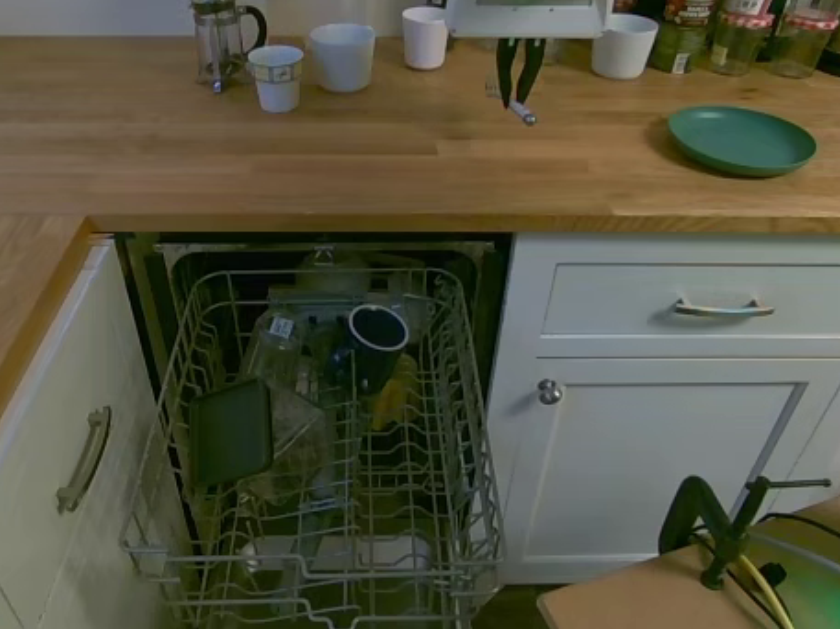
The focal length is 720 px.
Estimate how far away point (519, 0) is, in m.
0.866
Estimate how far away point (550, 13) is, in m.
0.876
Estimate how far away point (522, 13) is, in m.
0.874
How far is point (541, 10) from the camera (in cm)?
87.2
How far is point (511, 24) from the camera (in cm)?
88.1
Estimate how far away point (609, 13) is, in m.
0.878
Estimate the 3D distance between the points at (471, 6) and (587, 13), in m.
0.144
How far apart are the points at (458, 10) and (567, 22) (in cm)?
13.7
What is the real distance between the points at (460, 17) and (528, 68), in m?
0.119
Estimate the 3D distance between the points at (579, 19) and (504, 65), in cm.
10.2
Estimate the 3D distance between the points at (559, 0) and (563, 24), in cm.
2.9
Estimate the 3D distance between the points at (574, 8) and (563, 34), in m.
0.032
